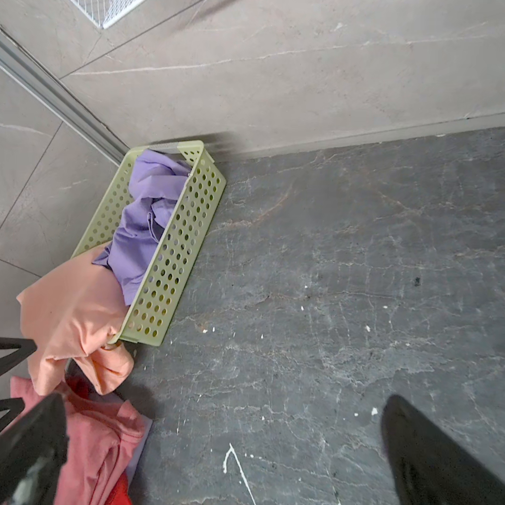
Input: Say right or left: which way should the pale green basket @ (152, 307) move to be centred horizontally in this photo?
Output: right
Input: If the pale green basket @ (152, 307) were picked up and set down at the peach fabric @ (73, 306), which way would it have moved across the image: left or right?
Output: left
